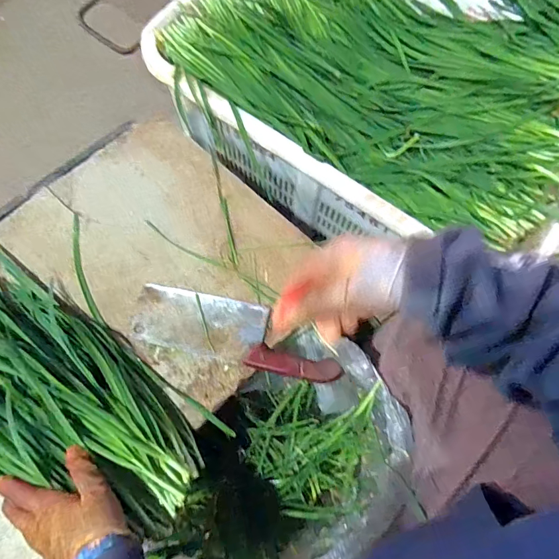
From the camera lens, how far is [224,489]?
25.83 inches

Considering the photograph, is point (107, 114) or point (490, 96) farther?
point (107, 114)

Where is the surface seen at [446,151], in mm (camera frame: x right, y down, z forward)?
(263, -201, 651)

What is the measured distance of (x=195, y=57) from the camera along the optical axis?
1.966ft

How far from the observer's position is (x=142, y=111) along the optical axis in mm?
1369

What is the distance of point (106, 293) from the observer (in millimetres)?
572

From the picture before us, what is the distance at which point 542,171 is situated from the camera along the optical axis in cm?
60.7

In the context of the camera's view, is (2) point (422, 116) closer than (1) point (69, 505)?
No

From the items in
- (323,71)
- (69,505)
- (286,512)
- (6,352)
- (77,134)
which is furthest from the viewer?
(77,134)

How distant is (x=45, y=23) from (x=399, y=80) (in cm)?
113.3

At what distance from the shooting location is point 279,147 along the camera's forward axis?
23.02 inches

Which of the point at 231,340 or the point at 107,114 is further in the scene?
the point at 107,114

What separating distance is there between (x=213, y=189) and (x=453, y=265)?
420 mm

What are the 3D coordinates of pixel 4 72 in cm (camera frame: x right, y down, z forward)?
(-77.2, -58.0, 116.2)

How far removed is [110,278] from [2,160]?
0.84 m

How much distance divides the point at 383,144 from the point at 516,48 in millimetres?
261

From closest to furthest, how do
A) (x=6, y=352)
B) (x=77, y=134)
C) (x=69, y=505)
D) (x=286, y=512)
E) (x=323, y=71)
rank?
(x=69, y=505)
(x=6, y=352)
(x=286, y=512)
(x=323, y=71)
(x=77, y=134)

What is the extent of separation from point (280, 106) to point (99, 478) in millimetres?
534

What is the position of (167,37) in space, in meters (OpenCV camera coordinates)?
(-0.161, -0.348, 0.595)

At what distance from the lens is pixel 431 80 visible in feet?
2.26

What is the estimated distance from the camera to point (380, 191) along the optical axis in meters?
0.63

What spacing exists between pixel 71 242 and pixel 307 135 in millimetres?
378

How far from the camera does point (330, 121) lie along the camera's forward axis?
0.68 metres
